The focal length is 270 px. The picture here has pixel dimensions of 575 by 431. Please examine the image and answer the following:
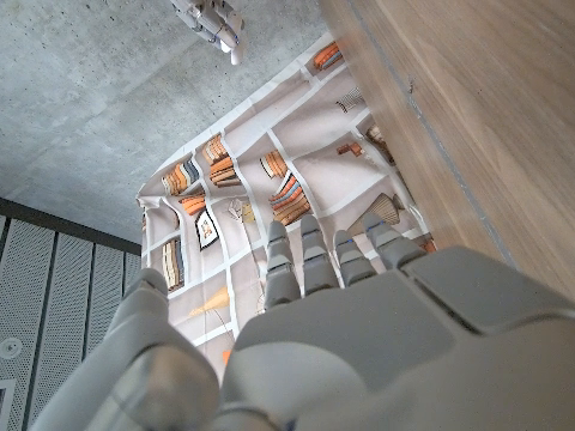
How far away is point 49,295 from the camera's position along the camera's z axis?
3.912 feet

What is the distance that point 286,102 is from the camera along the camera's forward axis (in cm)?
88.0

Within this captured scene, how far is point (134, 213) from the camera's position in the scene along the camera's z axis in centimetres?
148.0

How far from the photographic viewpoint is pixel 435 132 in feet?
1.14

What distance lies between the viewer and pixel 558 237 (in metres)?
0.20

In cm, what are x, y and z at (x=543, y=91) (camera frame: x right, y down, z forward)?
(15.1, -6.7, 16.6)

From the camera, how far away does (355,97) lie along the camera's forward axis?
772 millimetres

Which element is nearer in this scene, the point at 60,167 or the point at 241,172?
the point at 241,172

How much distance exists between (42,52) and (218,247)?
2.392 ft

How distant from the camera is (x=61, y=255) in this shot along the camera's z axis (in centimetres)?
130.1

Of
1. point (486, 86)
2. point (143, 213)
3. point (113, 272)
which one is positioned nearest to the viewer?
point (486, 86)

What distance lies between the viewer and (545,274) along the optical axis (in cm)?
23.2

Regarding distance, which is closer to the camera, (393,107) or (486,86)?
(486,86)

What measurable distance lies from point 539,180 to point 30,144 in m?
1.41

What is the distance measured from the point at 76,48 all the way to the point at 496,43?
1.02 meters

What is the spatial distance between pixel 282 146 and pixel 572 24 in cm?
72.3

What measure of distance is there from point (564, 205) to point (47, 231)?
1.76 meters

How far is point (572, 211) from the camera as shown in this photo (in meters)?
0.18

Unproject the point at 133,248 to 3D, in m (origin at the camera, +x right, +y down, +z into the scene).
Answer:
(-1.017, 0.201, 1.715)

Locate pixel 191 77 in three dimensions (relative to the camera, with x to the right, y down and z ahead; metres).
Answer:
(-0.342, -0.448, 0.941)

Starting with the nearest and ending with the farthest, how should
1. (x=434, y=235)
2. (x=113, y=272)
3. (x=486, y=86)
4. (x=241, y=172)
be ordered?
(x=486, y=86)
(x=434, y=235)
(x=241, y=172)
(x=113, y=272)

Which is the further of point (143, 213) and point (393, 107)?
point (143, 213)

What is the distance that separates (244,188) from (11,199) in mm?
1176
